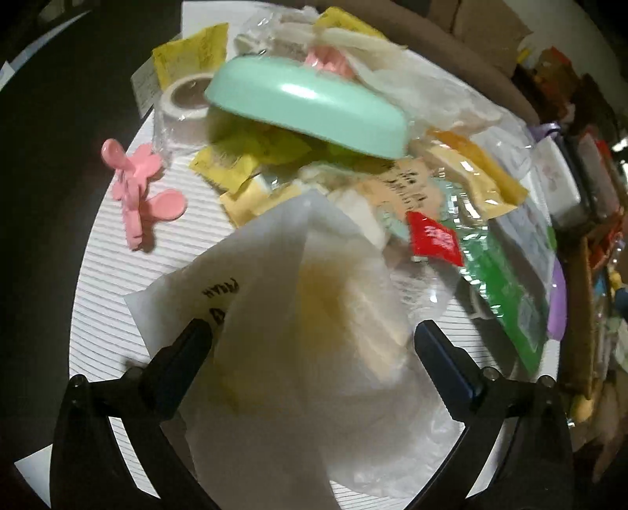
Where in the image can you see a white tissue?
[283, 314]

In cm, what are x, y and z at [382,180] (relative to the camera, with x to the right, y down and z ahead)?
(4.3, -4.4, 13.8)

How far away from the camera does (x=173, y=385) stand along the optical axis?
0.07 m

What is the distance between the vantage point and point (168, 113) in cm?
14.1

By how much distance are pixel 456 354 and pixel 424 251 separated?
0.208 ft

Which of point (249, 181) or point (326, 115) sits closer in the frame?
point (326, 115)

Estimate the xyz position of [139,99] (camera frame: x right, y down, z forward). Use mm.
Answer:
(-132, -117, 121)

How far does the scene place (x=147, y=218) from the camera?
0.13 meters

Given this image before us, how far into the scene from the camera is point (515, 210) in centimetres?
21.6

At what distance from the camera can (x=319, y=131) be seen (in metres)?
0.11

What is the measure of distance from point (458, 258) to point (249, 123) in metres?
0.16

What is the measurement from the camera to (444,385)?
0.237 ft

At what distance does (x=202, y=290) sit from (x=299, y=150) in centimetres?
10.4

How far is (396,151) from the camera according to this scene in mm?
133

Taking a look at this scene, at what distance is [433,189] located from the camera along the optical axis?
144 mm

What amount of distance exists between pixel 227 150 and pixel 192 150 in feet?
0.11

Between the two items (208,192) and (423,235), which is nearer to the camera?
(423,235)

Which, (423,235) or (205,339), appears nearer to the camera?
(205,339)
